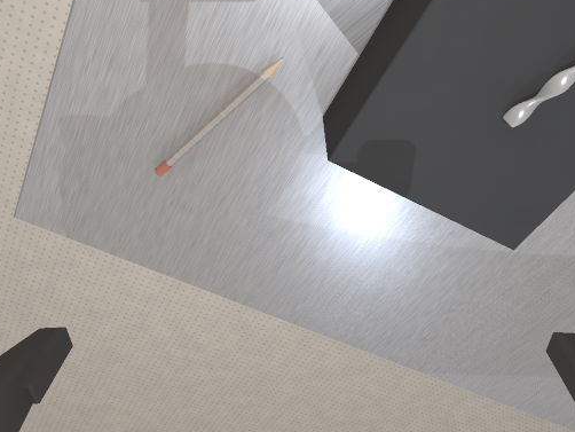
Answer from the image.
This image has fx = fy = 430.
Input: closest to cam between the box at <522, 26> and the pencil at <217, 118>? Tell me briefly.
Output: The box.
Input: What depth would a depth sensor at the camera report for the spot at pixel <414, 283>? Round it. Tell me briefly.
Output: Close to 38 cm.
Input: What is the Euclidean distance between the pencil at <217, 118> and the box at <522, 26>? Round it. Tell me briefly.
Output: Estimated: 19 cm.
Input: The spot at pixel <469, 266> or the spot at pixel <12, 292>, farther from camera? Tell me briefly.
Output: That would be the spot at pixel <12, 292>.
